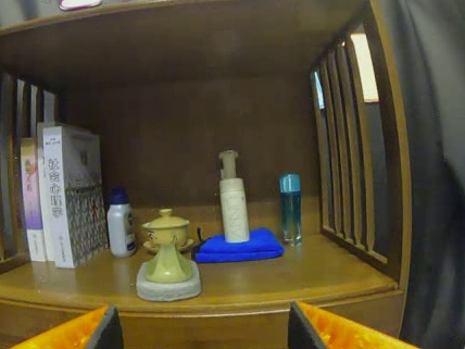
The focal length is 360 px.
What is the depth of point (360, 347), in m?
0.098
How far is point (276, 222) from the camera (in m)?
0.678
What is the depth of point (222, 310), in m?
0.339
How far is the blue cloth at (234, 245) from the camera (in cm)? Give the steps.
True size ≈ 12.1 cm
Edges: (199, 249), (277, 242)
Size in pixels = sqrt((277 - 199)^2 + (249 - 242)^2) = 78 px
Depth = focal length * true size / size in pixels = 360 * 12.1 / 78 = 55.8 cm
